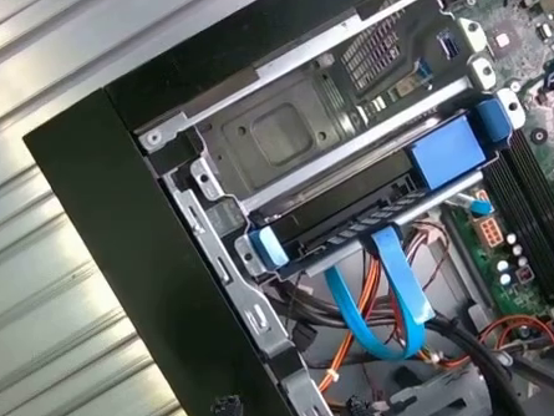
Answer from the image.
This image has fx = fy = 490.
Input: What's the distance to the surface at [369, 44] from the camera position? Answer in millimetres. Number only.
Output: 286
Input: i need the depth for the surface at [512, 50]
Answer in millimetres. Number only.
Output: 355
Input: Where along the depth axis is the surface at [477, 29], counting from the camera? Answer in millimetres. Number only.
Output: 205
Input: Which sits in front relative to the camera, the surface at [498, 21] or the surface at [202, 97]?
Output: surface at [202, 97]
Input: Which sits further from the lens, the surface at [350, 82] or the surface at [474, 161]?
Output: surface at [350, 82]
Input: For the log: distance between the surface at [474, 161] and the surface at [350, 82]? Answer in millimetres. Number only.
Output: 154
